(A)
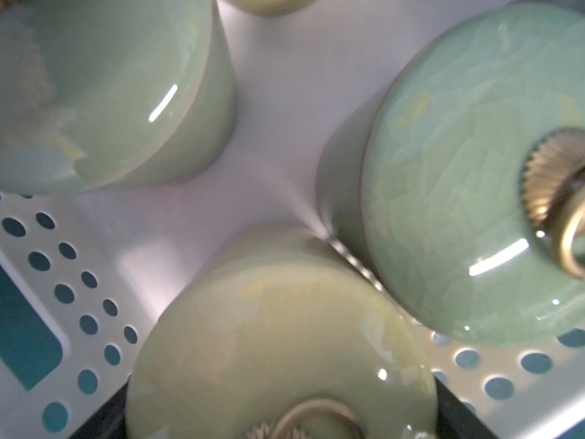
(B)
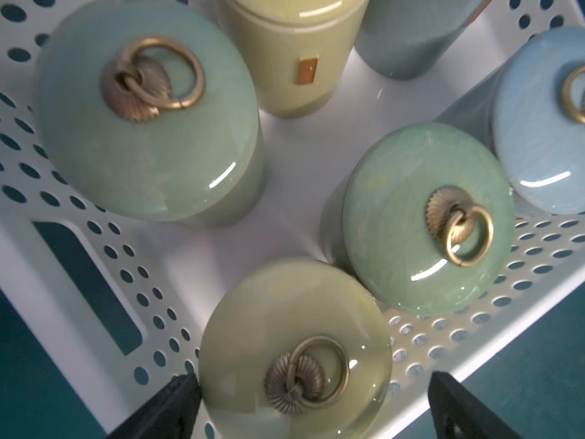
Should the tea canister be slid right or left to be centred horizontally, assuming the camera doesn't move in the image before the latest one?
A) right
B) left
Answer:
B) left
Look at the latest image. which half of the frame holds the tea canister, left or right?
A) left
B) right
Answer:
A) left
